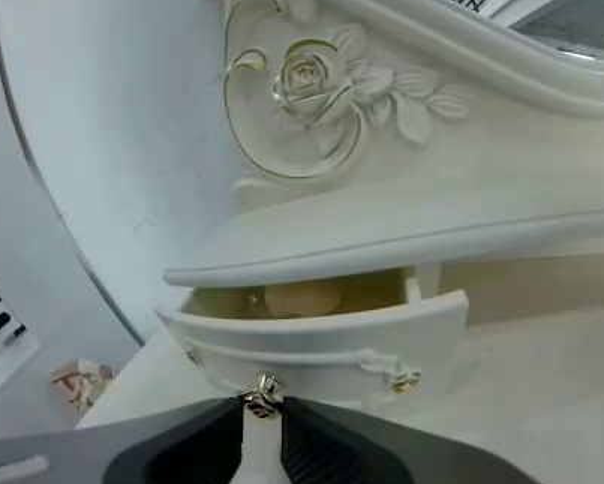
- I'd like the distance from the camera to the small drawer located at x=315, y=331.
- approx. 101 millimetres
- what depth is the spot at pixel x=171, y=390 at
- approx. 153 millimetres
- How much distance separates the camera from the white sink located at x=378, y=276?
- No white sink in view, so I can't say.
- Please tell me the depth of the spot at pixel x=432, y=253 as seen from the camera.
- approx. 96 millimetres
